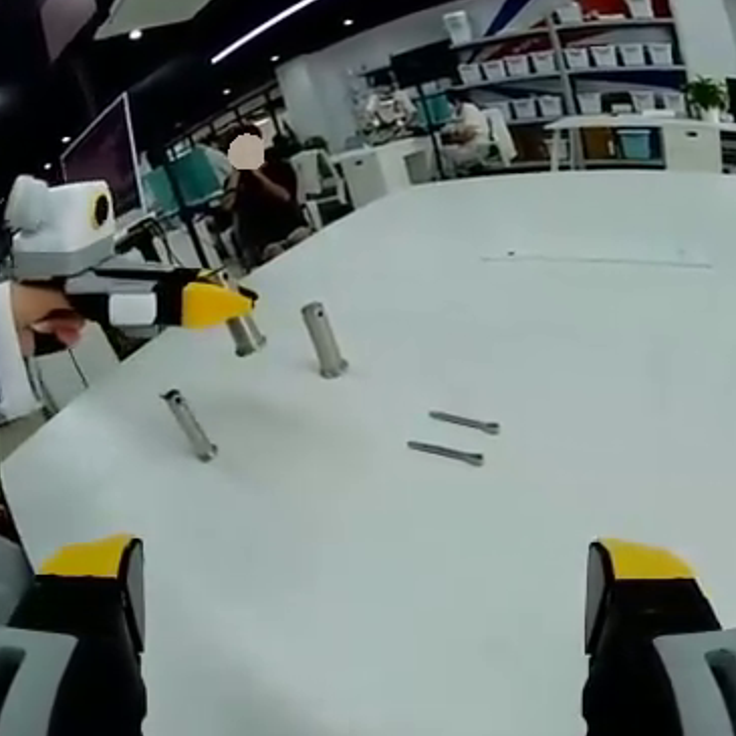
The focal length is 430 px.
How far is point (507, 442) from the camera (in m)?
0.247
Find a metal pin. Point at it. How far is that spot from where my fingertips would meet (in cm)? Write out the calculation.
Where the fingertips would meet: at (356, 553), depth ≈ 12.5 cm
Metal pin: at (331, 359), depth ≈ 37.1 cm
Ahead = object depth - fingertip depth = 37.1 - 12.5 = 24.6 cm
Right of the fingertips ≈ -1.5 cm
Down from the fingertips ≈ -6.0 cm
Distance = sqrt(ahead^2 + right^2 + down^2) = sqrt(24.6^2 + (-1.5)^2 + (-6.0)^2) = 25.4 cm
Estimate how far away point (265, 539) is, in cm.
23.7
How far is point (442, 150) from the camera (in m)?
3.806
